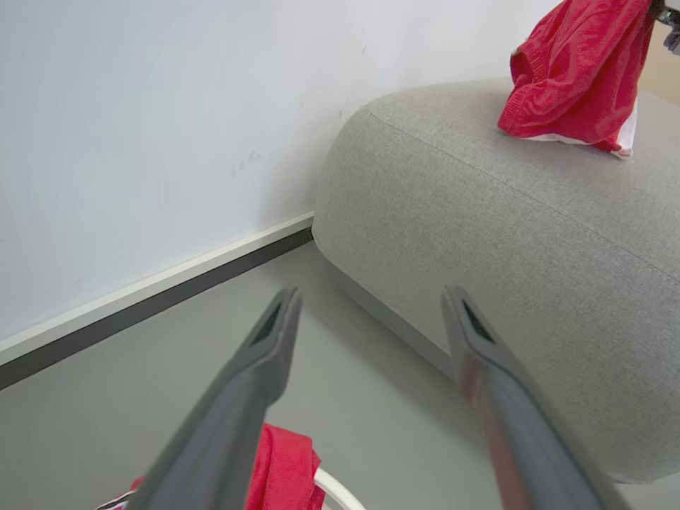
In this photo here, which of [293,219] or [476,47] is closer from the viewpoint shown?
[293,219]

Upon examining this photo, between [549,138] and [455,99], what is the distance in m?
0.131

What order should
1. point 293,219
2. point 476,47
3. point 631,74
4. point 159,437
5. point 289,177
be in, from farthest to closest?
point 476,47 → point 293,219 → point 289,177 → point 159,437 → point 631,74

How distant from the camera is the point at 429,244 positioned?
39.7 centimetres

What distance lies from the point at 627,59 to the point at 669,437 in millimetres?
357

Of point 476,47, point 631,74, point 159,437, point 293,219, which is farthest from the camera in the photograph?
point 476,47

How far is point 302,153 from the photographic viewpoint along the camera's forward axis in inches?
23.29

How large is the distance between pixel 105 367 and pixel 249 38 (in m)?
0.458

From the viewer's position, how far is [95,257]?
1.413ft

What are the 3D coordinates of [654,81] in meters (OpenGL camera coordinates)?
(1.049, 0.583, -1.064)

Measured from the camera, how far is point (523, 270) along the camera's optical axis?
334mm

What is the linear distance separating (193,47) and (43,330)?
1.222ft

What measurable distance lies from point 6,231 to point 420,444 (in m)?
0.529

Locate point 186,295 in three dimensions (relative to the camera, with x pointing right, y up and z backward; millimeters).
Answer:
(-244, -65, -564)

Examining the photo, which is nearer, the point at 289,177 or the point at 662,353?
the point at 662,353

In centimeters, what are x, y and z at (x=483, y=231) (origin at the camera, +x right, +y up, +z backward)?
(15.0, 2.5, -35.4)

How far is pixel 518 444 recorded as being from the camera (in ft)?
0.192

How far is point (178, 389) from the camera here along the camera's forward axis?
18.00 inches

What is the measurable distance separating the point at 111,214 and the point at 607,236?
0.529m

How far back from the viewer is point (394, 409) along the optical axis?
482mm

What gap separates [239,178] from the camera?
1.726 ft

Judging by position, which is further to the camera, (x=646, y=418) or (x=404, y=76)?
(x=404, y=76)

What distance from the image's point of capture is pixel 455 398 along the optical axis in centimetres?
50.6
